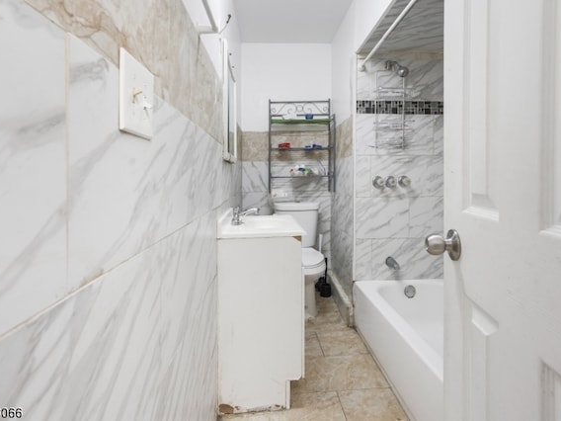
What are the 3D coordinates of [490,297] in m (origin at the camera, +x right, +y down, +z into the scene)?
(0.40, 0.17, 0.63)

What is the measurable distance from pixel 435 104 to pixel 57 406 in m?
2.59

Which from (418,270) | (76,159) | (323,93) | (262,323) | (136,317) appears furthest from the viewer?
(323,93)

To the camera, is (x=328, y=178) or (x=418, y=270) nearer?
(x=418, y=270)

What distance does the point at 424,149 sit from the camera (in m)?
2.36

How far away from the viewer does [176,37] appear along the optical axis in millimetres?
883

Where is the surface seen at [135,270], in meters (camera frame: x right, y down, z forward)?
(-0.27, 0.11, 0.61)

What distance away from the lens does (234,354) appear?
154 cm

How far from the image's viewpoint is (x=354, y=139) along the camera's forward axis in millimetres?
2354

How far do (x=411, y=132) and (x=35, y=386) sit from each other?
245cm

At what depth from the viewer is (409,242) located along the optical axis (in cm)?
240

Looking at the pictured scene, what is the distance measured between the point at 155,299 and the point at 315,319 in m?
2.02

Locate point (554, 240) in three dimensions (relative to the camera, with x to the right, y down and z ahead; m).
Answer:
(0.39, 0.04, 0.47)

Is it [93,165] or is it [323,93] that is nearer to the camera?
[93,165]

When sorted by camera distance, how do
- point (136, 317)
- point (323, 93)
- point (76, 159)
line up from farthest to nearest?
point (323, 93), point (136, 317), point (76, 159)

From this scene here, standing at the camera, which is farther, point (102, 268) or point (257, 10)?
point (257, 10)

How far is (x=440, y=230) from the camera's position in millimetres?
2385

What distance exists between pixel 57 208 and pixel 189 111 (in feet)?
2.27

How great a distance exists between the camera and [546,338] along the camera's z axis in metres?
0.48

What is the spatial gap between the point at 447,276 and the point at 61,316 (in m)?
0.79

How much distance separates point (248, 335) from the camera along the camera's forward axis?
5.06 ft

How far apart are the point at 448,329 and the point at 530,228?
1.29 ft

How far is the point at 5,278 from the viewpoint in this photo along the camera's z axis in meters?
0.31
